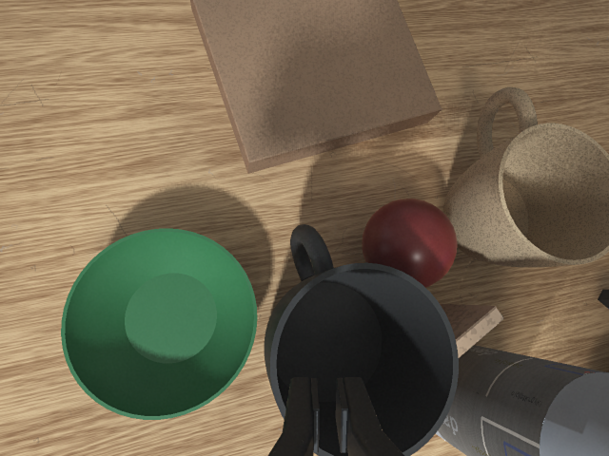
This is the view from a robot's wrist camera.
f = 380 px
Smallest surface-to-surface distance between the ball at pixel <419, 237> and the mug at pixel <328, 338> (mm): 6
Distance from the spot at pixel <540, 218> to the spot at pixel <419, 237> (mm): 126
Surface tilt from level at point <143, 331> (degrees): 0
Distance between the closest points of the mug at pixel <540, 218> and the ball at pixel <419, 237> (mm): 12
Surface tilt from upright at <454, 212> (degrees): 9
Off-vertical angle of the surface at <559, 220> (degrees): 7
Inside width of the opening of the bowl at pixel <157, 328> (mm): 94
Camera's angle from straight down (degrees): 14
